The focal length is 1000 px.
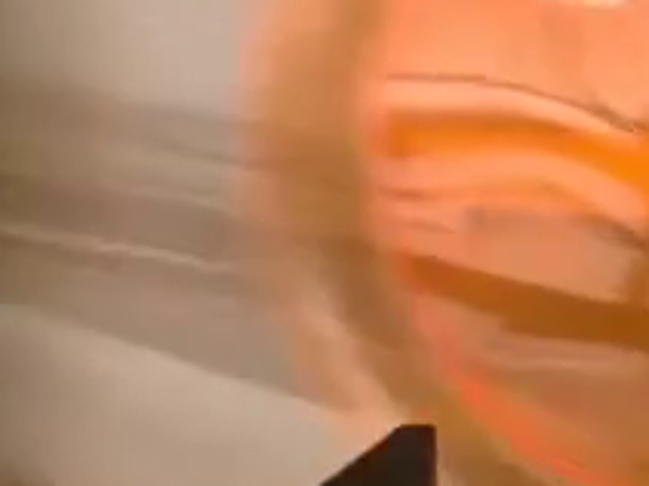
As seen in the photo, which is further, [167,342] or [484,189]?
[167,342]

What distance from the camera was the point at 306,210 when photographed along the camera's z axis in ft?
0.64

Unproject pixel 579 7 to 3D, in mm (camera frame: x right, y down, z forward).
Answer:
(41, -38, 160)

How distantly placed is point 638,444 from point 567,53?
6.9 cm

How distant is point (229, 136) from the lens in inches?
7.89

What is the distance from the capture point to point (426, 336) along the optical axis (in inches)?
7.38

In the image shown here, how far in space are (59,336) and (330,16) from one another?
10.0cm

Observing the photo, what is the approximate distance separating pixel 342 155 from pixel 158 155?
0.04 metres

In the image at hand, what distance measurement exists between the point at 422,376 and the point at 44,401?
97 millimetres

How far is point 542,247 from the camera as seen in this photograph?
0.17 m

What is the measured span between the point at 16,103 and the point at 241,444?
0.09 meters

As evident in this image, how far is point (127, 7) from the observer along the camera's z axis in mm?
206

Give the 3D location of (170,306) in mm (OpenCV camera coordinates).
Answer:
(-31, 13, 217)

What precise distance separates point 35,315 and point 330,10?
0.336ft

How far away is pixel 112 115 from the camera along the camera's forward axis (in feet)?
0.70

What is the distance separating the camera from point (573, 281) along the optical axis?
170mm

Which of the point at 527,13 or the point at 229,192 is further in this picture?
the point at 229,192

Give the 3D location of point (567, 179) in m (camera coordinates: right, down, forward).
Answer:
(0.041, -0.011, 0.167)

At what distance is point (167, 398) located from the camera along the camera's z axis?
22.3cm

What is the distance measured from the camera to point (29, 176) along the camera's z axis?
0.751 ft
